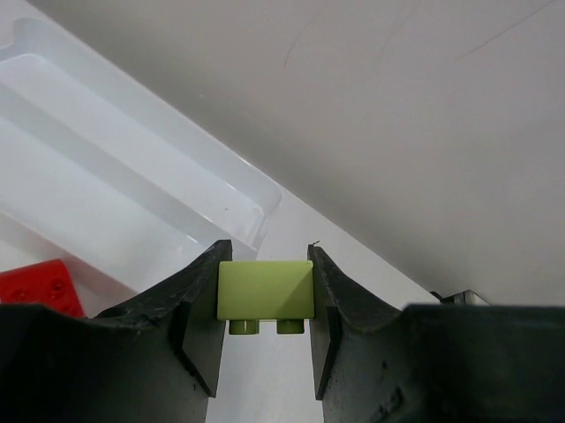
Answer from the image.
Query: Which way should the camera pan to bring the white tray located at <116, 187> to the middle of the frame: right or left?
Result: Left
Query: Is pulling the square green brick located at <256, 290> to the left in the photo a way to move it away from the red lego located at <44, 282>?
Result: No
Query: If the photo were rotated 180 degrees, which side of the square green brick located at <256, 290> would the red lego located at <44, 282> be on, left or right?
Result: Right
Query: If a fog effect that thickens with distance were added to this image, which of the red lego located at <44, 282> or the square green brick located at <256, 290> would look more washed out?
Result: The red lego
